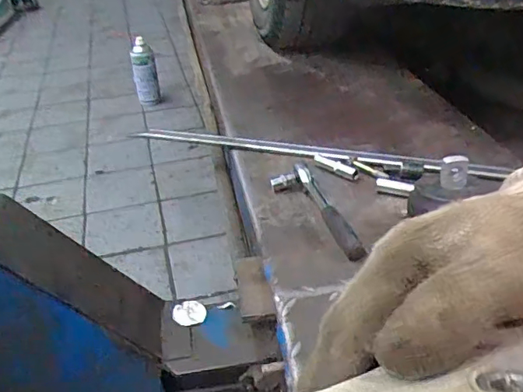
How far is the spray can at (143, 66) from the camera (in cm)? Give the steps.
Endpoints: (138, 35), (150, 105)
Physical span ≈ 20.3 cm
Span in pixels = √((150 - 138)² + (105 - 35)²) = 71 px
Focal length ≈ 510 px
Distance from the camera = focal length × physical span / span in pixels = 510 × 20.3 / 71 = 145.8 cm
